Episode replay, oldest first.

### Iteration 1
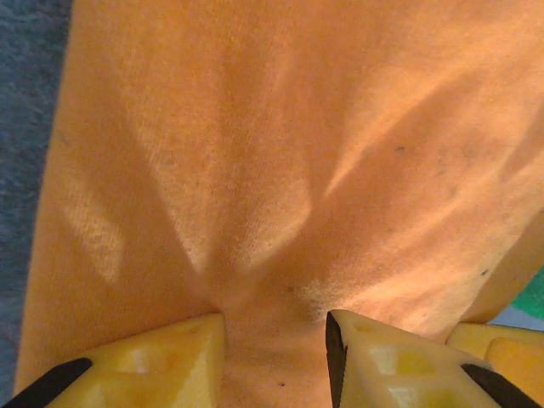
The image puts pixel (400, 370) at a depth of 7 cm.
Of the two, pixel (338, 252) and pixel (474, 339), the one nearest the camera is pixel (338, 252).

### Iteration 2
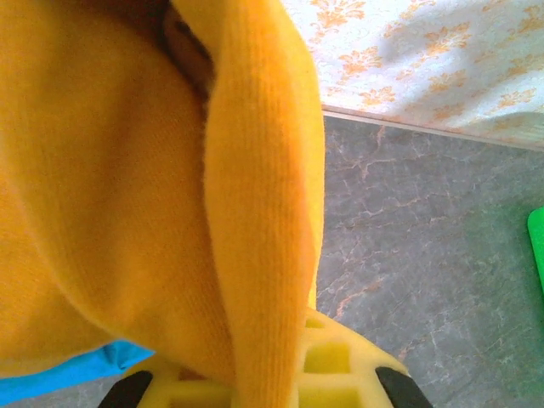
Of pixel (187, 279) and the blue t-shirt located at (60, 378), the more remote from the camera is the blue t-shirt located at (60, 378).
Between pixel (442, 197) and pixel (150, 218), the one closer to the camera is pixel (150, 218).
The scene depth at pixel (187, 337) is 6 cm.
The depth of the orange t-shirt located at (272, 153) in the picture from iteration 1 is 8 cm.

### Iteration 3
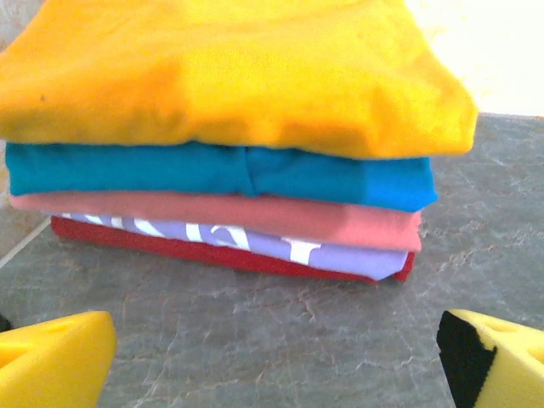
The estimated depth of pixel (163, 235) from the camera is 21 cm.
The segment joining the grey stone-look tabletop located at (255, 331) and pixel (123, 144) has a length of 13 cm.
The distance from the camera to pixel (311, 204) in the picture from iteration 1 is 9 cm.
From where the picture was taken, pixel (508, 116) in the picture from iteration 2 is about 56 cm away.
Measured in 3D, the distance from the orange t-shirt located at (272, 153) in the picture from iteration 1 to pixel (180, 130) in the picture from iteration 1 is 2 cm.
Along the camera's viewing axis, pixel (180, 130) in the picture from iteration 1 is 7 cm out.
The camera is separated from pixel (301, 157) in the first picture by 8 cm.
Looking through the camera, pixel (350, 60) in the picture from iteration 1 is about 7 cm away.
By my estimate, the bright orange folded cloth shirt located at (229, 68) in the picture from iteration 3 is 13 cm from the camera.
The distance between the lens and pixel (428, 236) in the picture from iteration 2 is 51 cm.
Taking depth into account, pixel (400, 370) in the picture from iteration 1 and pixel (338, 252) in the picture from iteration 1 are 4 cm apart.
